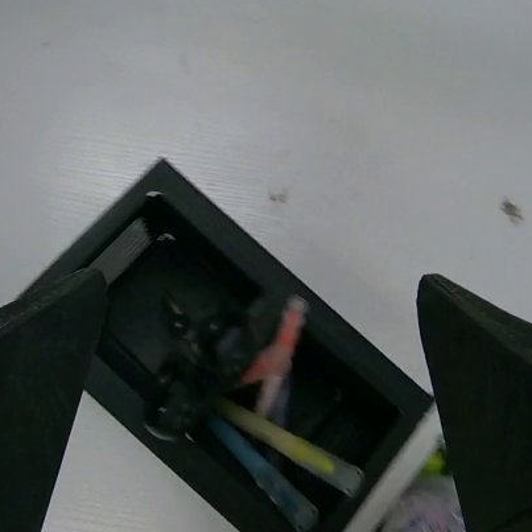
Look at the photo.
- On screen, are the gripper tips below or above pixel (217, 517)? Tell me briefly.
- In the image, the gripper tips are above pixel (217, 517).
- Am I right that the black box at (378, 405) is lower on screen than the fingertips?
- Yes.
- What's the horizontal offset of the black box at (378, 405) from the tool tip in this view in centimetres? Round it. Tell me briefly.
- Something like 6 cm to the right.
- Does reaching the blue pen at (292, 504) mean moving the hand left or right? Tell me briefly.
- Should be right.
